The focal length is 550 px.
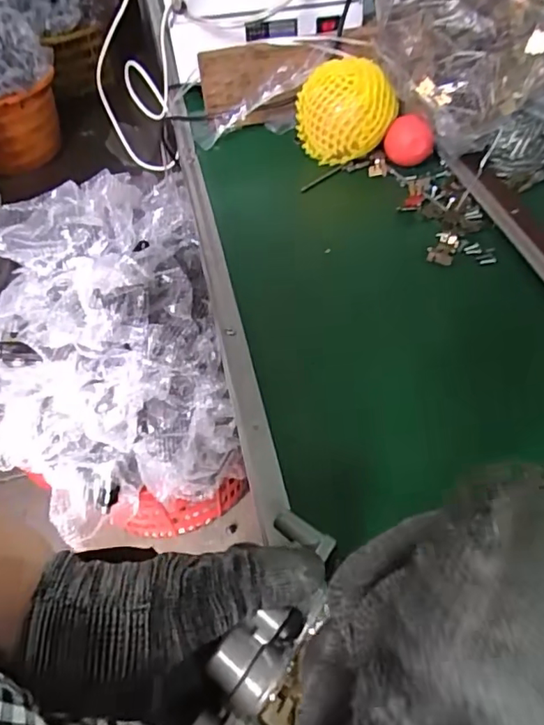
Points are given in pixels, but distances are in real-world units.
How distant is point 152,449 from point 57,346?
0.645 ft

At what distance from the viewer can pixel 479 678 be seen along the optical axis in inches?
2.66

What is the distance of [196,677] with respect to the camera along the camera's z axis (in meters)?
0.262

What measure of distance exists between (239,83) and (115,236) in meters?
0.310

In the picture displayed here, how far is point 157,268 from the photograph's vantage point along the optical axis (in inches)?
30.90

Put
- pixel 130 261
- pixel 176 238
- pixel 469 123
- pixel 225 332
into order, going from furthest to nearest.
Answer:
pixel 176 238, pixel 130 261, pixel 469 123, pixel 225 332

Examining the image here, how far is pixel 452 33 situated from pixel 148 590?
547 millimetres

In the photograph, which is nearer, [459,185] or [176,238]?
[459,185]

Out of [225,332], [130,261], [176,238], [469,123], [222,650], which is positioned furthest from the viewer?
[176,238]

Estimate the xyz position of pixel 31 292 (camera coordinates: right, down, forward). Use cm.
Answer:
(-37.4, -11.0, 84.8)

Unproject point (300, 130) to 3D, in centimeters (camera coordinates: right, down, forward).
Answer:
(3.0, -24.6, 57.1)

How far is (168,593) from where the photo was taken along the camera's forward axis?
0.728 ft

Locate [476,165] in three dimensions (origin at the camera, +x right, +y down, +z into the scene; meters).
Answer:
(0.203, -0.196, 0.536)

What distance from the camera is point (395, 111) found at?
21.19 inches

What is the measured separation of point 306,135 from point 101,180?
1.450 feet

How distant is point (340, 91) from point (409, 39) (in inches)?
4.00

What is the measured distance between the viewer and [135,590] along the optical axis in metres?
0.221

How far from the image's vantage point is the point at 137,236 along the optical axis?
0.818 m

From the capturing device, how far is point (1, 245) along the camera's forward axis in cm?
75.6

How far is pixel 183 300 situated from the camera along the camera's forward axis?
767 mm

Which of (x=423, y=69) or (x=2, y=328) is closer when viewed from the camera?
(x=423, y=69)

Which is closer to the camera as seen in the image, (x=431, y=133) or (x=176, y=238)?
(x=431, y=133)

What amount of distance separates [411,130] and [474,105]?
62mm
